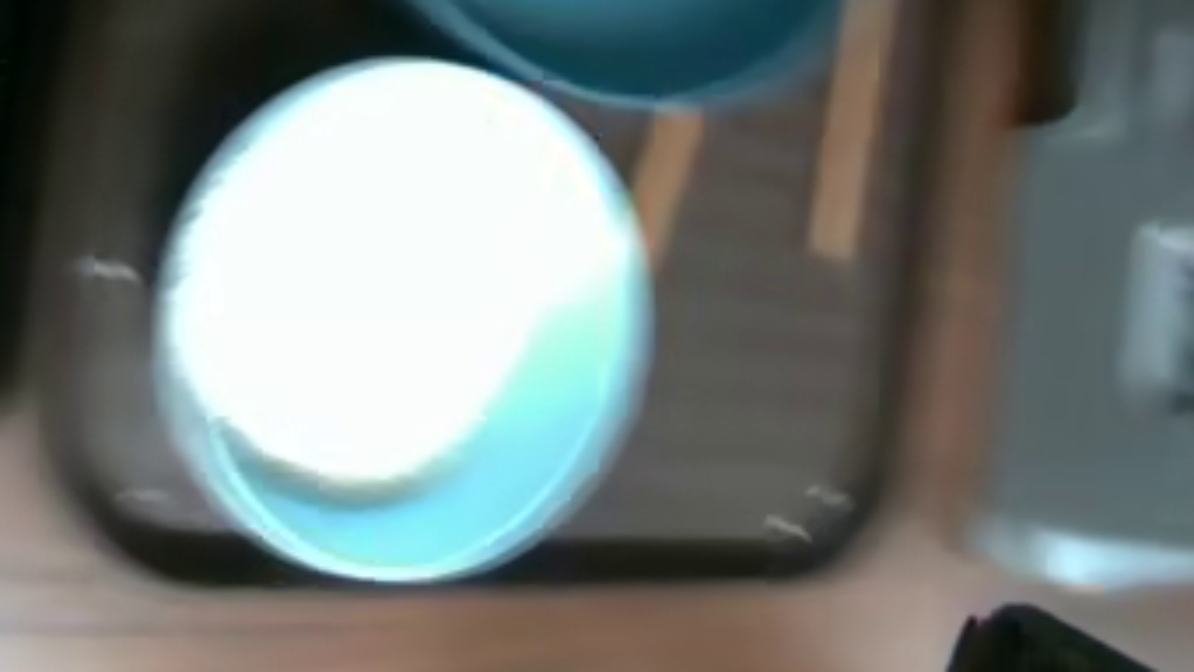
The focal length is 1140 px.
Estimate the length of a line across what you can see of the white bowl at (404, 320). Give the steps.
Physical span ≈ 12.0 cm
Opposite edges: (360, 580), (446, 66)
Apparent span = √((446 - 360)² + (580 - 66)²) = 521 px
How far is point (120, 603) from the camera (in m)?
0.28
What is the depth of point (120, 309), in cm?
27.3
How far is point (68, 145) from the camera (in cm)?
26.4
